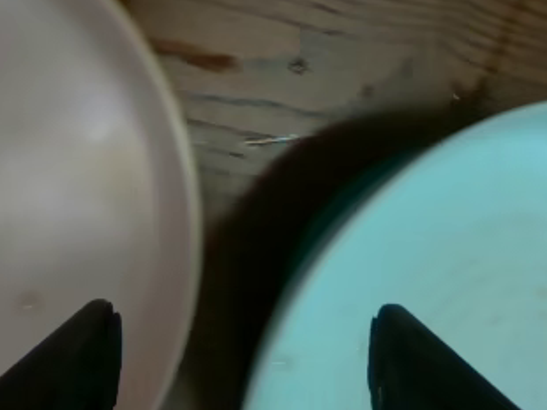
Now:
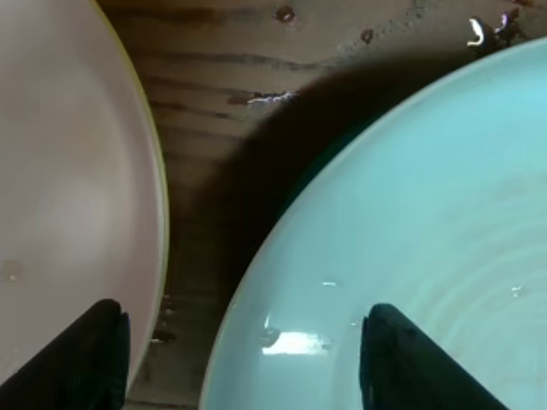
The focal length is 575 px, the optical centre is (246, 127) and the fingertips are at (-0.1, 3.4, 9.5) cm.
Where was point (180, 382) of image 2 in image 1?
out of view
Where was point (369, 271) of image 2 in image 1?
[377, 296]
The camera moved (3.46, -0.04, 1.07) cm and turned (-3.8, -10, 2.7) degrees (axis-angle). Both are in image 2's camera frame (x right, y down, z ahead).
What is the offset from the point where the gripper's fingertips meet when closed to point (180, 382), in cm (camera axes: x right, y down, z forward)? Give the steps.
Same point in image 1: out of view, so can't triangulate
Depth by eye ≈ 16.6 cm
Right of the camera = (x − centre x) × depth / focal length = (180 − 246) × 16.6 / 575 = -1.9 cm
Down from the camera = (y − centre y) × depth / focal length = (382 − 127) × 16.6 / 575 = 7.4 cm
From the fingertips = (right, down, depth) − fingertips = (-1.9, 7.4, 16.6) − (-0.1, 3.4, 9.5) = (-1.8, 4.0, 7.1) cm
Is that point where the fingertips would close? no
